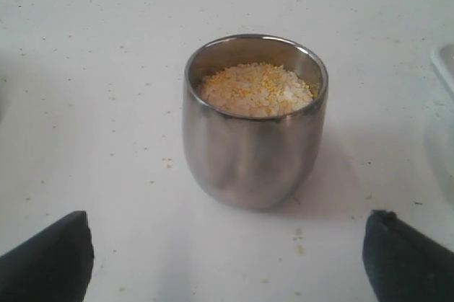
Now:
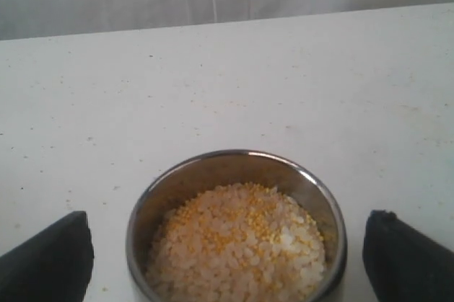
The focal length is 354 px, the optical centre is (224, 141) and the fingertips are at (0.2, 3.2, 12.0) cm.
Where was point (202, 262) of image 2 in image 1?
[231, 102]
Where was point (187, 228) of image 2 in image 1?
[219, 85]
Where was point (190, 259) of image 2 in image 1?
[223, 101]
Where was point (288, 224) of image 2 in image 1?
[289, 86]
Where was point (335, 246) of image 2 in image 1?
[320, 92]
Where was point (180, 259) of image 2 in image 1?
[216, 100]
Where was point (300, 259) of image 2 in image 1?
[296, 105]
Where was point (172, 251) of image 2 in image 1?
[210, 96]
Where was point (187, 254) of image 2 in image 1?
[220, 98]
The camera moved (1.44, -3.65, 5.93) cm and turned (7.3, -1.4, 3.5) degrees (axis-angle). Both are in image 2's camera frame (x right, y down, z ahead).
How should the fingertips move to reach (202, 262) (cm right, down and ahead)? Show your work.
Match in image 1: (231, 102)
Lens distortion: small
With the camera's turn undone = (231, 102) rotated by (-7.3, 1.4, -3.5) degrees = (239, 147)
Parallax in y = 147 - 262 = -115 px
Pixels from centre = 147 - 141 = 6 px
Depth = (focal length × move down - pixels from centre × move ahead) / parallax = (354 × (-3.65) - 6 × 5.93) / (-115) = (-1292.1 - 35.58) / (-115) = -1327.68 / (-115) = 11.5 cm
Right of the camera = (x - centre x) × depth / focal length = (202 - 224) × 11.5 / 354 = -0.7 cm
Down from the camera = (y - centre y) × depth / focal length = (262 - 141) × 11.5 / 354 = 3.9 cm
Offset = (right, down, depth) - fingertips = (-0.7, 3.9, 11.5) - (0.2, 3.2, 12.0) = (-0.9, 0.7, -0.5) cm
Is that point where the fingertips would close? yes
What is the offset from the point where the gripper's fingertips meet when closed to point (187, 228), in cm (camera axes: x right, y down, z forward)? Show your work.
Match in image 1: (219, 85)
Lens distortion: small
With the camera's turn undone = (219, 85) rotated by (-7.3, 1.4, -3.5) degrees = (226, 131)
Parallax in y = 131 - 228 = -97 px
Pixels from centre = 131 - 141 = -10 px
Depth = (focal length × move down - pixels from centre × move ahead) / parallax = (354 × (-3.65) - (-10) × 5.93) / (-97) = (-1292.1 - (-59.3)) / (-97) = -1232.8 / (-97) = 12.7 cm
Right of the camera = (x - centre x) × depth / focal length = (187 - 224) × 12.7 / 354 = -1.3 cm
Down from the camera = (y - centre y) × depth / focal length = (228 - 141) × 12.7 / 354 = 3.1 cm
Offset = (right, down, depth) - fingertips = (-1.3, 3.1, 12.7) - (0.2, 3.2, 12.0) = (-1.5, -0.1, 0.7) cm
Is that point where the fingertips would close? maybe
